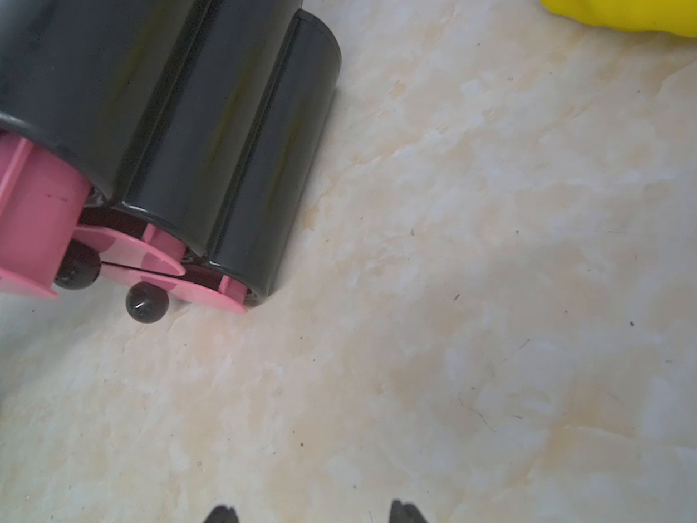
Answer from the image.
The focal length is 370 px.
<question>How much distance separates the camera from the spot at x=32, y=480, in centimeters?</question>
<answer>29.1 centimeters</answer>
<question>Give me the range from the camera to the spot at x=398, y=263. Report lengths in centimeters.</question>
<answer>23.6 centimeters</answer>
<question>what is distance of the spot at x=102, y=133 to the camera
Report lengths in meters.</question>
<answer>0.151 meters</answer>
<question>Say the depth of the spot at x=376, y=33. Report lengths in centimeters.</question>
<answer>33.4 centimeters</answer>
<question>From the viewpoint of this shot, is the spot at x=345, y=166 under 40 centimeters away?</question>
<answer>Yes</answer>
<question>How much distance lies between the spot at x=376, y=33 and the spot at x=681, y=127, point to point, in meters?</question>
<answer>0.223 meters</answer>
